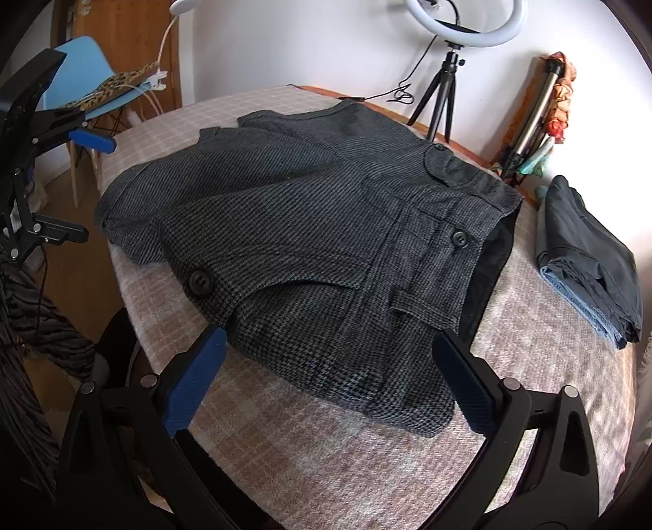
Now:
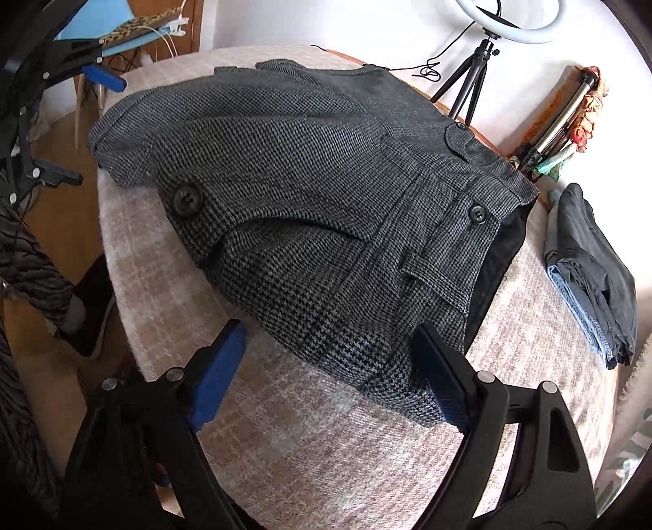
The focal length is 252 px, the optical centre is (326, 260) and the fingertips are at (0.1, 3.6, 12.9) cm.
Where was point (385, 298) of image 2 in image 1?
[378, 335]
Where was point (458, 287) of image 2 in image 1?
[445, 313]
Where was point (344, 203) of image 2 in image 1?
[333, 257]
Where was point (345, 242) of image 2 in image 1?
[338, 293]
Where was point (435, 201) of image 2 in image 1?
[418, 235]
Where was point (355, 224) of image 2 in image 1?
[345, 275]
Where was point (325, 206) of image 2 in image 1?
[317, 263]
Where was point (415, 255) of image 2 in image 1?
[402, 293]
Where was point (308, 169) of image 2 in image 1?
[298, 231]
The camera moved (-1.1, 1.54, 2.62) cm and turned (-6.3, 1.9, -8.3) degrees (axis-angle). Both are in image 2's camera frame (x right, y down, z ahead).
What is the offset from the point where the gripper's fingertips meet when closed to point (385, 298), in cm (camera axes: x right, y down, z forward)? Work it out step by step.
Same point in image 1: (378, 335)
Lens distortion: small
With the camera's turn undone = (378, 335) rotated by (6.3, -1.9, 8.3) degrees = (359, 311)
Disparity in x = 359 - 385 = -26 px
Pixels from centre = 359 - 326 = 33 px
Depth = (focal length * move right - pixels from centre * move ahead) / disparity = (252 * (-1.1) - 33 * 2.62) / (-26) = (-277.2 - 86.46) / (-26) = -363.66 / (-26) = 14.0 cm
Right of the camera ~ 3.4 cm
Down from the camera ~ 2.2 cm
Offset = (right, down, depth) - fingertips = (3.4, 2.2, 14.0) - (0.1, 3.6, 12.9) = (3.3, -1.4, 1.1) cm
If I closed now, would that point be between the fingertips? maybe
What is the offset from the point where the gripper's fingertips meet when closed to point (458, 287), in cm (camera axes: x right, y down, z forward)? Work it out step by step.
Same point in image 1: (445, 313)
Lens distortion: significant, but it mostly cancels in the depth
With the camera's turn undone = (445, 313) rotated by (6.3, -1.9, 8.3) degrees = (426, 300)
Disparity in x = 426 - 458 = -32 px
Pixels from centre = 426 - 326 = 100 px
Depth = (focal length * move right - pixels from centre * move ahead) / disparity = (252 * (-1.1) - 100 * 2.62) / (-32) = (-277.2 - 262) / (-32) = -539.2 / (-32) = 16.9 cm
Right of the camera ~ 10.0 cm
Down from the camera ~ 2.0 cm
Offset = (right, down, depth) - fingertips = (10.0, 2.0, 16.9) - (0.1, 3.6, 12.9) = (9.9, -1.6, 4.0) cm
If I closed now, would that point be between the fingertips? no
